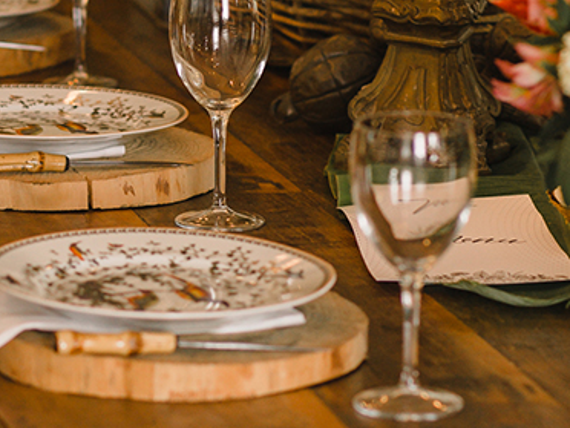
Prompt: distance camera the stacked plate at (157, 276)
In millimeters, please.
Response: 2184 mm

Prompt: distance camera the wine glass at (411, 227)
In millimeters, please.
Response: 2003 mm

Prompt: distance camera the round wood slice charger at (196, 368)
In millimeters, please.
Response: 2044 mm

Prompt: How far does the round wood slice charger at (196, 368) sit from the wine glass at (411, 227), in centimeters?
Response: 18.3 cm

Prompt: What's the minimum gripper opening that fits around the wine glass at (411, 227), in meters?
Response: 0.068 m

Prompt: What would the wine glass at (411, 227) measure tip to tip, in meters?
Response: 0.210 m

